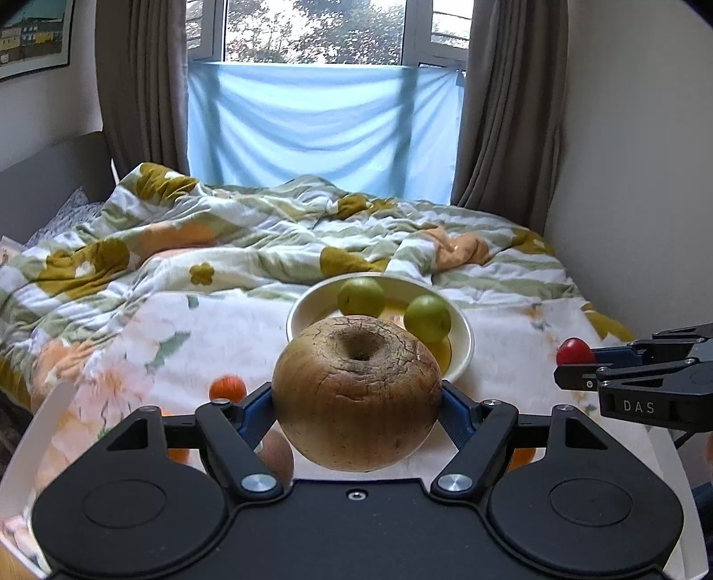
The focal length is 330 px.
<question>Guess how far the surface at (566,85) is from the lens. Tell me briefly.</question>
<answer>Maybe 0.933 meters.</answer>
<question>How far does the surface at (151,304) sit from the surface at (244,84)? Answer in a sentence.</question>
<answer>It's about 1.333 meters.</answer>
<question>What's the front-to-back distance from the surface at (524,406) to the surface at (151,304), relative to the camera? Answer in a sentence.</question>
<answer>My estimate is 0.094 meters.</answer>
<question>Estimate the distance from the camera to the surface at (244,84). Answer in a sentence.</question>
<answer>The depth is 1.211 meters.</answer>
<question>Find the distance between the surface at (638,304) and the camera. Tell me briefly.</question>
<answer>0.713 meters or so.</answer>
